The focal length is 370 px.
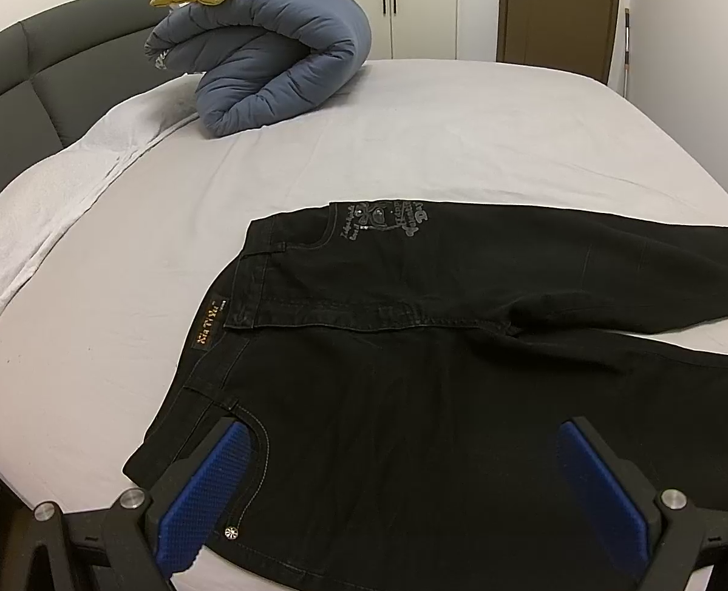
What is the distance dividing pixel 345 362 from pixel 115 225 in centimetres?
62.5

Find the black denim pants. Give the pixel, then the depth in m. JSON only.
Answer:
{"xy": [402, 394], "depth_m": 0.307}

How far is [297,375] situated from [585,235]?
1.240 ft

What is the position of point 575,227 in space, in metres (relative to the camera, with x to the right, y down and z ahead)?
(0.271, -0.092, 0.428)

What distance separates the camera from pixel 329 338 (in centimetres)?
36.1

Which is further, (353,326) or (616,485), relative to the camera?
(353,326)

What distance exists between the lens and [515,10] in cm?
208.1

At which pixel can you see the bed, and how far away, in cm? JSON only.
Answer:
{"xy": [462, 145], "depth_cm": 66.4}

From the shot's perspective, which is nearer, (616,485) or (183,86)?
(616,485)

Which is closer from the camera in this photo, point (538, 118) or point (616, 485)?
point (616, 485)

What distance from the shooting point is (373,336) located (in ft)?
1.168

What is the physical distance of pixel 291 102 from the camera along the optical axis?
87.0 centimetres

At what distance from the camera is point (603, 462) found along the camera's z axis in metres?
0.075

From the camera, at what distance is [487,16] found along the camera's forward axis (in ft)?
6.994

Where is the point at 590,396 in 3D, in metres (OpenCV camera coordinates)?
(0.194, 0.087, 0.274)

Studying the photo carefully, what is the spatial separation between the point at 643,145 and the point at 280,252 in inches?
34.02

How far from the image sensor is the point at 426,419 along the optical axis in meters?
0.287

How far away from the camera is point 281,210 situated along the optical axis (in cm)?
57.6

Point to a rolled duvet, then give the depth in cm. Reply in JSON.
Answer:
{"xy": [274, 60], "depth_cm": 86.7}

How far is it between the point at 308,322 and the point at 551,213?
0.345 m
